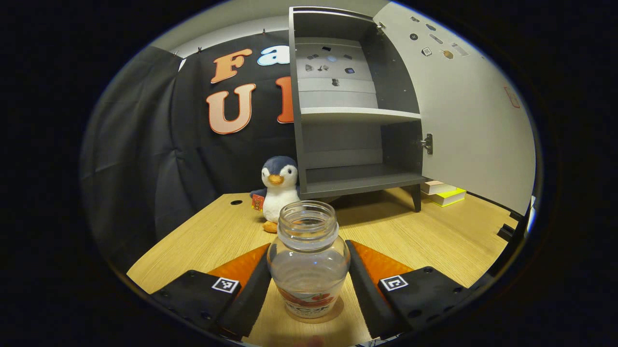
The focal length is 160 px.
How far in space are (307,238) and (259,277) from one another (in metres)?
0.047

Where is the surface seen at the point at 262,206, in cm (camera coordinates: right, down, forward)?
(-14.6, 10.2, 44.1)

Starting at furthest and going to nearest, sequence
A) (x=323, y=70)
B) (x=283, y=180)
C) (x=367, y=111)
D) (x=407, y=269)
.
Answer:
(x=323, y=70), (x=283, y=180), (x=367, y=111), (x=407, y=269)

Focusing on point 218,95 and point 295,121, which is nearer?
point 295,121

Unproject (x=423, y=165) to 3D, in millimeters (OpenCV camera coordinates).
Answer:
(318, -36, 361)

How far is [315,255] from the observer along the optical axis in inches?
3.71

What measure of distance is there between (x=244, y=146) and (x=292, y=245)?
0.801 meters

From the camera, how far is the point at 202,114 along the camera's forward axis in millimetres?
704

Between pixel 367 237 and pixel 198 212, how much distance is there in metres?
0.652

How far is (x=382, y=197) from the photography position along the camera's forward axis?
59.0cm

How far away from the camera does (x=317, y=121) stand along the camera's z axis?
1.502ft

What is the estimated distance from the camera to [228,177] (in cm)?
81.7

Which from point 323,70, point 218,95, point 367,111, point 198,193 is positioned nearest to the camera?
point 367,111

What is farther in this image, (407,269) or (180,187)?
(180,187)

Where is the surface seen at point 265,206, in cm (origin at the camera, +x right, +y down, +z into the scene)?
(-13.6, 10.0, 43.2)

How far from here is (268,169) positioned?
39.8 centimetres

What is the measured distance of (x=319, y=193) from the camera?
1.178ft

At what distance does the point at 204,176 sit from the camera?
0.823 metres

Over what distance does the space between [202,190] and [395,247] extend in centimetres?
105.7

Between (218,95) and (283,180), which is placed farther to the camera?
(218,95)

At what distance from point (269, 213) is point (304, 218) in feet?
1.144

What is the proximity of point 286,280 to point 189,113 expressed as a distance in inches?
43.02

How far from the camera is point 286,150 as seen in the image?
0.792 meters
